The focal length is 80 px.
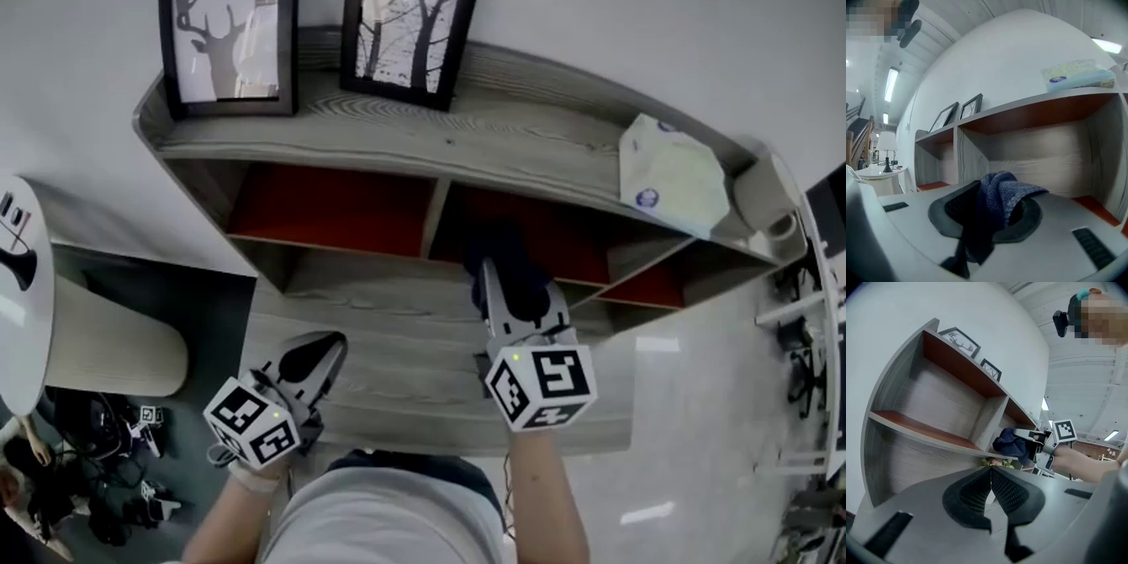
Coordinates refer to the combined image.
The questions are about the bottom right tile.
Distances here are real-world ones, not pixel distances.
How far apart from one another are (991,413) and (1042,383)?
82.9cm

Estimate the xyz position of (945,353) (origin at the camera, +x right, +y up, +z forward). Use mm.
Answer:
(-115, 186, 174)

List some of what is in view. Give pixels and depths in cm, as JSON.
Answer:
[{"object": "small flower ornament", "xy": [999, 462], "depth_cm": 37.6}]

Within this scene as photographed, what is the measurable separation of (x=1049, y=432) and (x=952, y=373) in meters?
0.377

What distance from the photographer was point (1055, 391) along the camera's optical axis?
2.010m

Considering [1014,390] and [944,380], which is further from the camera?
[1014,390]

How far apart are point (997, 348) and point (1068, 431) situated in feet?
1.641

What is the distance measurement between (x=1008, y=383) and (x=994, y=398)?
0.621 ft

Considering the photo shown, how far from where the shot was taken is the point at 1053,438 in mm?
186

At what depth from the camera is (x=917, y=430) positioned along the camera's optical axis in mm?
155

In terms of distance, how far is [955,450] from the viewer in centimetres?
31.1

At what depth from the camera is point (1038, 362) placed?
64.3 centimetres

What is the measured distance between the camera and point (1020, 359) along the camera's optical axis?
0.476 m

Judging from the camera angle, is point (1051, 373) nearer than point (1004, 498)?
No

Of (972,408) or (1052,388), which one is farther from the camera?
(1052,388)

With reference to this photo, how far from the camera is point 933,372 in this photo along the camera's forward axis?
0.778 feet

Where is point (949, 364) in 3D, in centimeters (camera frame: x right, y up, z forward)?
(-11.8, 18.2, 21.9)

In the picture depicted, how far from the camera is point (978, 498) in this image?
0.245ft
